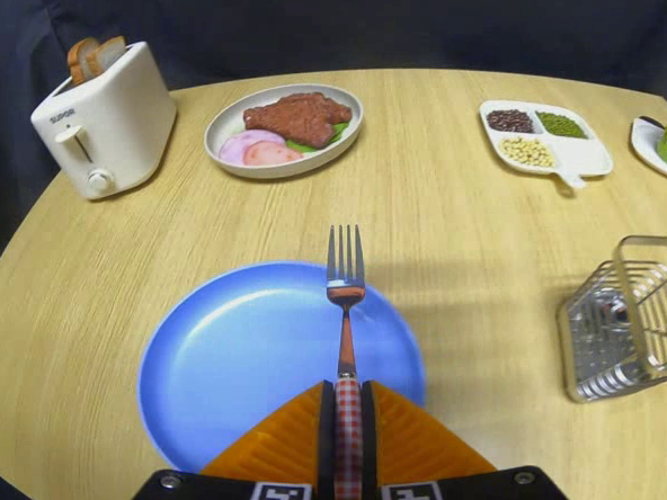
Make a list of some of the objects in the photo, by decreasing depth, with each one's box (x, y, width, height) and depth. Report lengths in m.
1. round white plate: [205, 83, 159, 96]; 0.453 m
2. brown cooked meat: [243, 92, 109, 57]; 0.415 m
3. white divided tray: [479, 100, 135, 87]; 0.346 m
4. white toaster: [30, 42, 147, 157]; 0.327 m
5. blue plate: [137, 262, 288, 210]; 0.258 m

